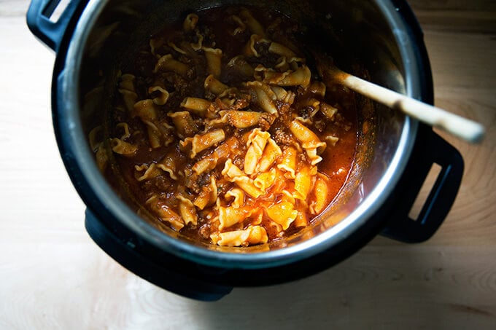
From the camera, how far is the black handle with slot at (435, 195)? [cm] Round it. Say it as you would aloud.
Fifty-eight centimetres
Along the viewing direction, how far away is the spot at (473, 214)? [cm] Round it. Say it as you would aloud.
Seventy-one centimetres
I need to know if the wooden spoon at (402, 103) is closer than 30 centimetres to the camera.
Nope
From where this photo was taken, how far away is the spot at (25, 41)? [cm] Round it. Say it as you would aloud.
Seventy-two centimetres
What is the distance between the camera and the spot at (481, 181)? [cm] Round it. Say it as you would aloud.
Seventy-one centimetres
Checking: how far is the spot at (171, 195) from my camera right now? [cm] Round it. Say it as you would aloud.
Sixty-seven centimetres
how far is the wooden spoon at (402, 103) from the black handle with slot at (435, 195) in real life
[cm] Round it. Say it as you would aloud.
Eight centimetres
